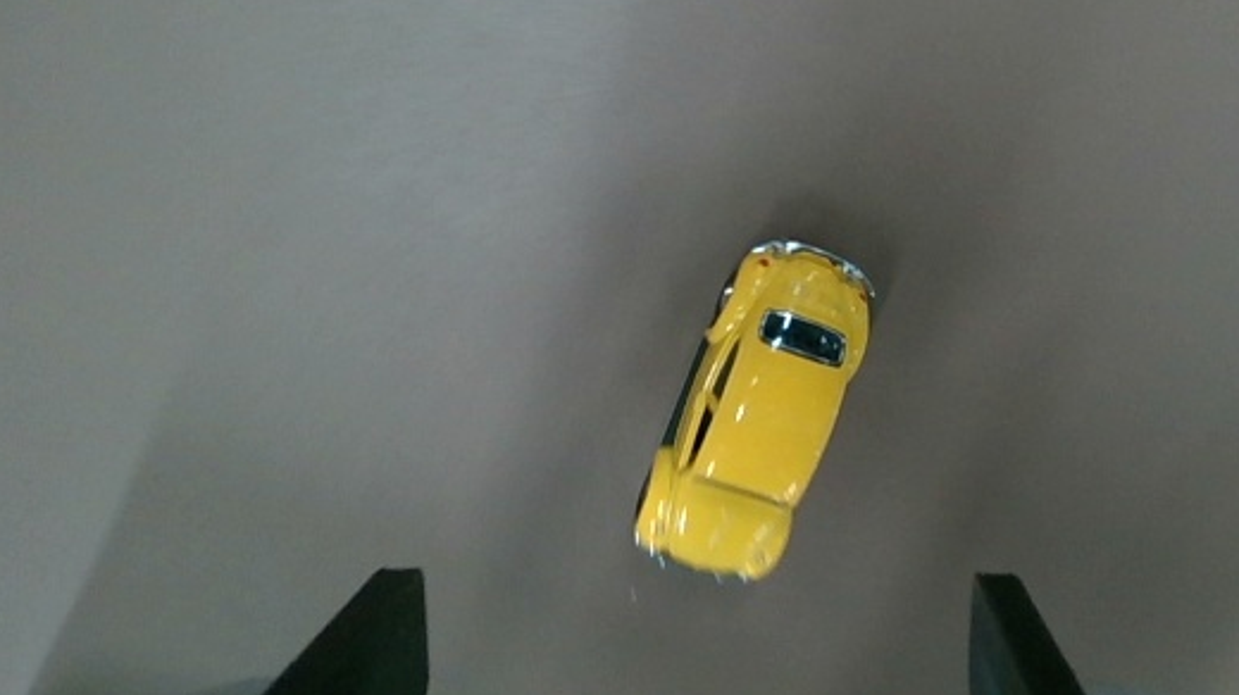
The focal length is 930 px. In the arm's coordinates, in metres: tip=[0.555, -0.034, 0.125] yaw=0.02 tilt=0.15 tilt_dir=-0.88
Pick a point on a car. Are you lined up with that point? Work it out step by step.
Car: pixel (758, 412)
Where the gripper would land: (688, 379)
Offset right in the image ≈ 0.020 m
Offset up in the image ≈ -0.005 m
Image right, in the arm's axes = (cos(yaw), sin(yaw)) = (cos(0.02), sin(0.02)) = (1.000, 0.020)
Image up, in the arm's axes = (-sin(yaw), cos(yaw)) = (-0.020, 1.000)
Move = offset right × image right + offset up × image up = 0.020 × (1.000, 0.020) + (-0.005) × (-0.020, 1.000) = (0.020, -0.005) m
Goal = tip + move = (0.555, -0.034) + (0.020, -0.005) = (0.575, -0.039) m
Distance to move = √(0.020² + (-0.005)²) = 0.021 m
Lined up (within 0.02 m)? 0.021 ≥ 0.02, so no
